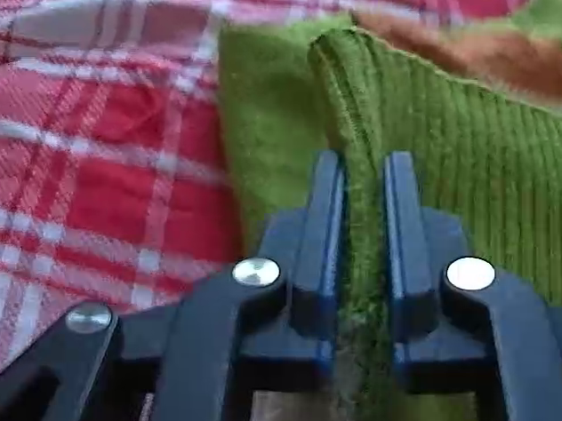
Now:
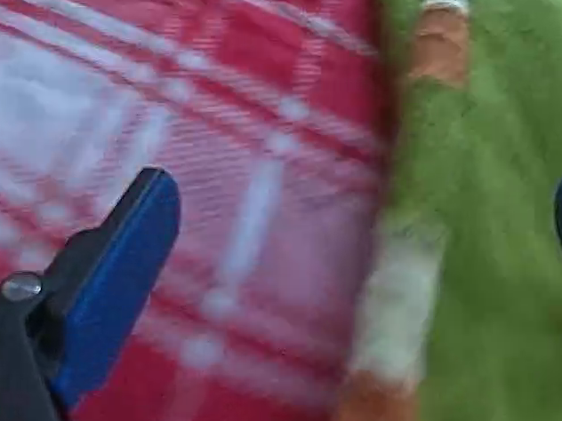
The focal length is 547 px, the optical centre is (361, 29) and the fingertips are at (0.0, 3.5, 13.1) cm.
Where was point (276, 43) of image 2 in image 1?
[122, 194]
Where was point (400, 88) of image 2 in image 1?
[246, 214]
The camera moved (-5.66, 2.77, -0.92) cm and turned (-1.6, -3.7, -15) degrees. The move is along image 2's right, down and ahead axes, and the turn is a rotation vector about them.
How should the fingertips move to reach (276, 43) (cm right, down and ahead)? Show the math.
Same point in image 1: (122, 194)
Lens distortion: too large to triangulate
Depth by eye: about 19.7 cm
Right of the camera = (x - centre x) * depth / focal length = (276 - 361) * 19.7 / 547 = -3.1 cm
Down from the camera = (y - centre y) * depth / focal length = (43 - 29) * 19.7 / 547 = 0.5 cm
Offset = (right, down, depth) - fingertips = (-3.1, 0.5, 19.7) - (0.0, 3.5, 13.1) = (-3.1, -3.0, 6.6) cm
If I closed now, would that point be between the fingertips? no
